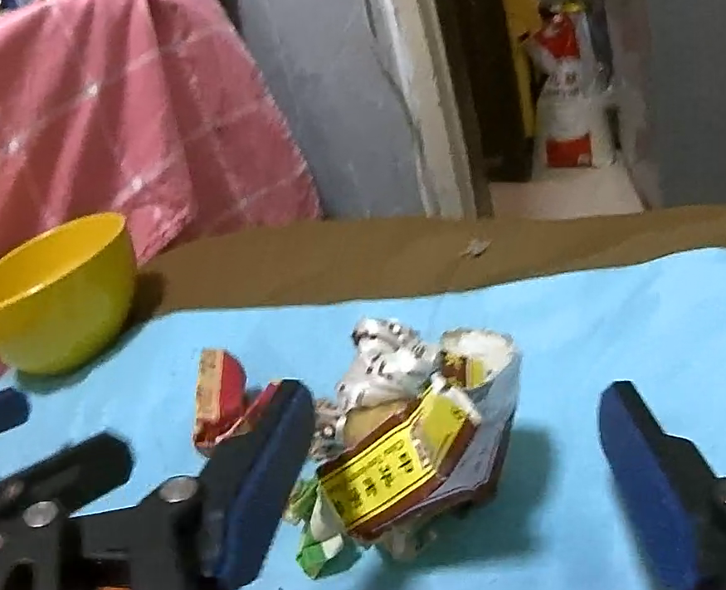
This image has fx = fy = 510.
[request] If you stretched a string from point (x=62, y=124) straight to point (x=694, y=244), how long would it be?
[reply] 48 centimetres
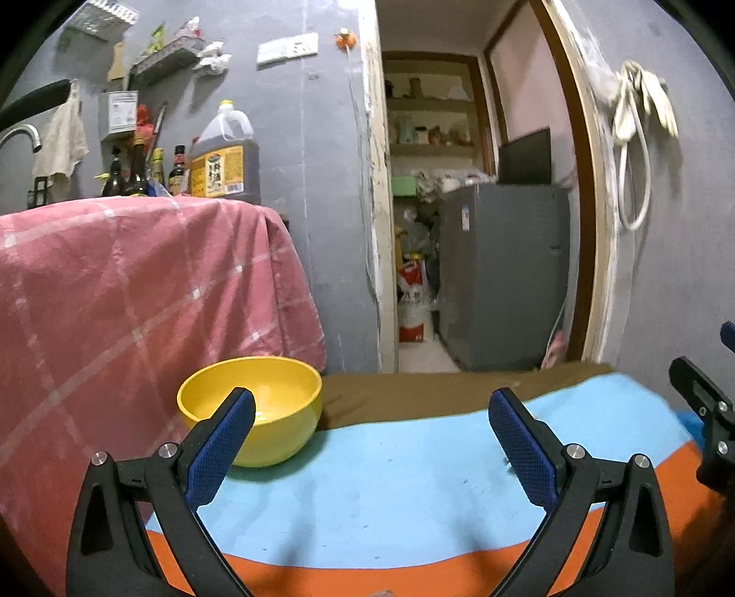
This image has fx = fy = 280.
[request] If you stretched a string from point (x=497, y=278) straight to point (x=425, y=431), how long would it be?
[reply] 95 centimetres
